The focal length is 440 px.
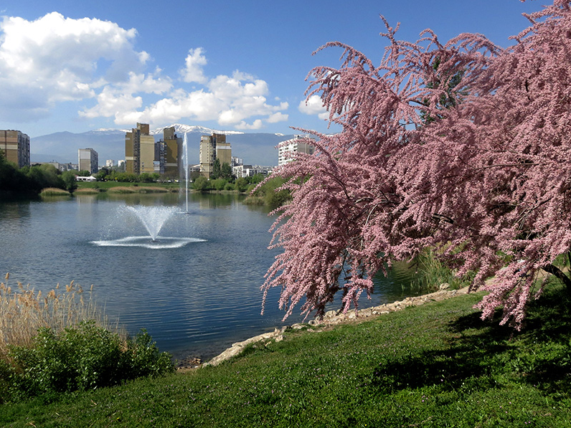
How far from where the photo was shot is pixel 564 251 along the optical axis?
4004 millimetres

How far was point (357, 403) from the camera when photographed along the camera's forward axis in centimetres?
553

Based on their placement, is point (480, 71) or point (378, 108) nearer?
point (378, 108)

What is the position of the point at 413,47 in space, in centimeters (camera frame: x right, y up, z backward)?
(193, 250, -651)

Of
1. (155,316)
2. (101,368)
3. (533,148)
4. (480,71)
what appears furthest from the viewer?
(155,316)

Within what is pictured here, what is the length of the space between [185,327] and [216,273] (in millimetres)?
6919

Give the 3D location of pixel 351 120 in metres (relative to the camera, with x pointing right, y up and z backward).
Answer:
(0.93, 1.31, -6.10)

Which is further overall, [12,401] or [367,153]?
[12,401]

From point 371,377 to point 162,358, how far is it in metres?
4.53

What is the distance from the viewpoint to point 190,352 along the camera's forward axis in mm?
10788

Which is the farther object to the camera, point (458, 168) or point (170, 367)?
point (170, 367)

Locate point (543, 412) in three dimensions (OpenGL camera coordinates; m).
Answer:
(2.80, -2.16, -4.63)

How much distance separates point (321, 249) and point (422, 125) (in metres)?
2.14

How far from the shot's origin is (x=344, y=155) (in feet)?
18.7

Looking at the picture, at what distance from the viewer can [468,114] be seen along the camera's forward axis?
6.09 metres

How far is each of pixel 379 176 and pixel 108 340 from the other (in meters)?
6.02

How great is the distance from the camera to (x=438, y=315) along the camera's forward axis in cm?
1013

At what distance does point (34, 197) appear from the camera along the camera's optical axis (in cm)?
7353

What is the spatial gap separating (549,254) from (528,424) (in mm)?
1794

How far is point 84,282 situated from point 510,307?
16.1 metres

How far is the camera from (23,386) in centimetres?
750

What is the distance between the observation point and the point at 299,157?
5233 millimetres

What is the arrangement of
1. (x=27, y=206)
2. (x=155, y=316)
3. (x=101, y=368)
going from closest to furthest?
1. (x=101, y=368)
2. (x=155, y=316)
3. (x=27, y=206)
